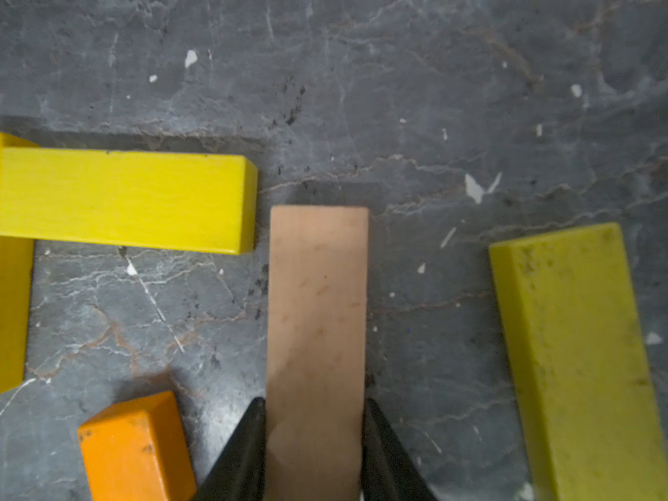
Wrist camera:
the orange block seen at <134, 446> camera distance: 0.088 metres.
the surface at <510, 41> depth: 0.096 metres.
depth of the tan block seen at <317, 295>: 0.082 metres.
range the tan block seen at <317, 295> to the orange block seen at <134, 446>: 0.078 metres.
